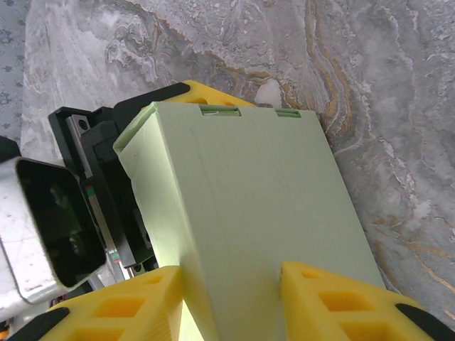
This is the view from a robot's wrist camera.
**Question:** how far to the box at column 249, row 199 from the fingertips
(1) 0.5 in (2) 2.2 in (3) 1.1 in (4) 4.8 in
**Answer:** 3

